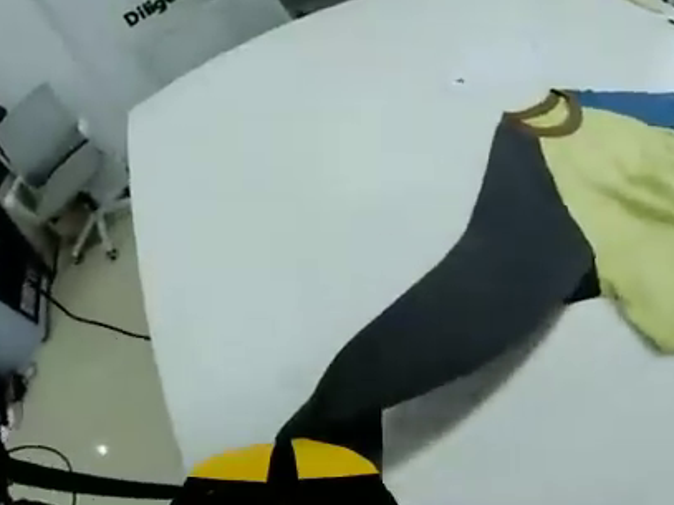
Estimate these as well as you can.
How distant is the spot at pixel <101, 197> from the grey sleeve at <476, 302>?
It's about 203.2cm.
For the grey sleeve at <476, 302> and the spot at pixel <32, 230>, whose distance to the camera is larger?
I think the spot at pixel <32, 230>.
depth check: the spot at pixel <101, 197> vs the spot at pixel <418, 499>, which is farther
It would be the spot at pixel <101, 197>.
